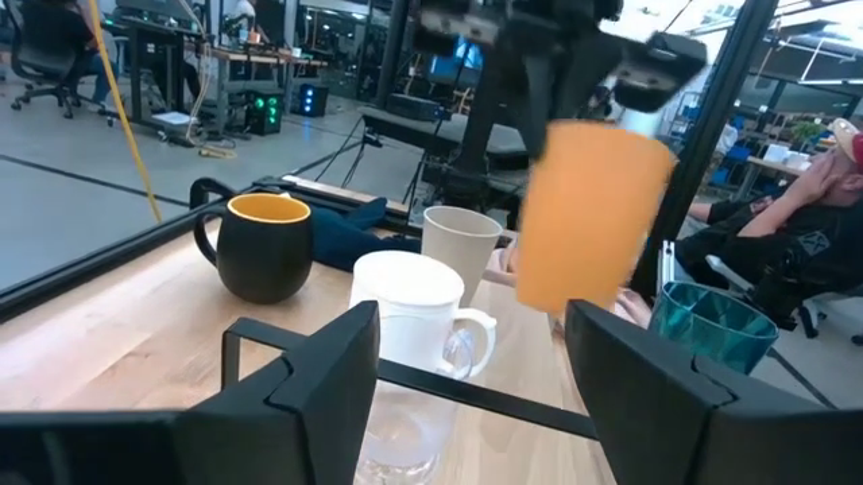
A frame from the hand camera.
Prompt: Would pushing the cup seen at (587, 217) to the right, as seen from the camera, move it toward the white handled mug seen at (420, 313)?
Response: no

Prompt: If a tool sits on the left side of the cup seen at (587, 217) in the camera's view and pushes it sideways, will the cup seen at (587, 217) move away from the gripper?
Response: yes

